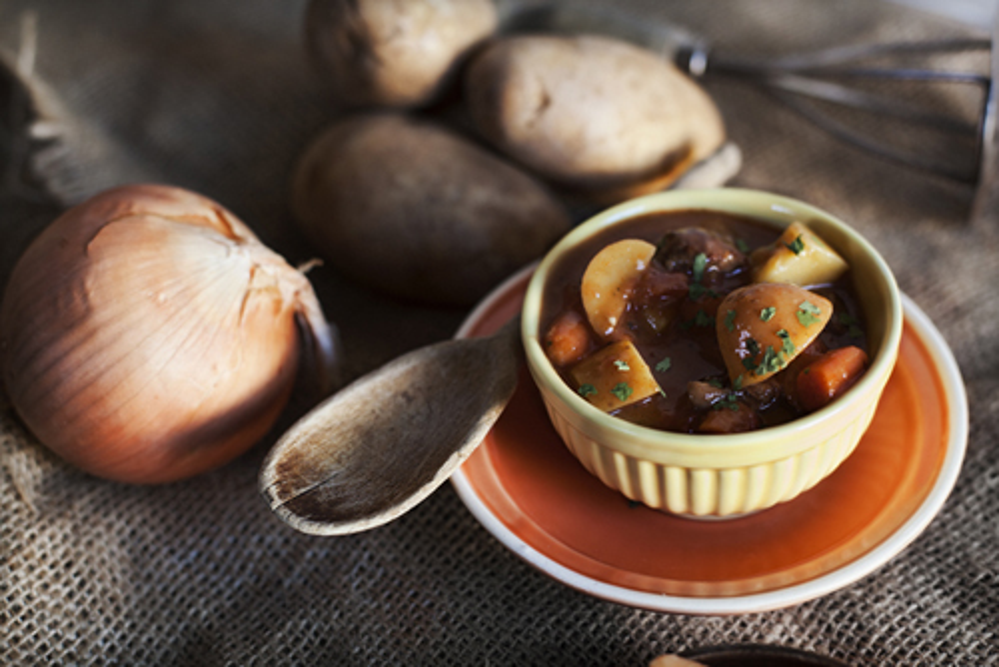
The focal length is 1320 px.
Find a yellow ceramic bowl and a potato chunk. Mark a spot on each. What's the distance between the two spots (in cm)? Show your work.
Yellow ceramic bowl: pixel (722, 456), depth: about 36.9 cm
Potato chunk: pixel (768, 328), depth: about 37.2 cm
Difference in the image plane: about 3.8 cm
Depth difference = 37.2 - 36.9 = 0.3 cm
Straight-line distance = sqrt(difference in the image plane^2 + depth difference^2) = sqrt(3.8^2 + 0.3^2) = 3.8 cm
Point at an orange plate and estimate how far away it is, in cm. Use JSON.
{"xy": [732, 548], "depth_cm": 39.8}
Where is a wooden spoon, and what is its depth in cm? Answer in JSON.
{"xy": [390, 436], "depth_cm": 41.6}
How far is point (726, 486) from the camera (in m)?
0.382
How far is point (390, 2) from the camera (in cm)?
51.8
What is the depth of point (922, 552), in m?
0.430
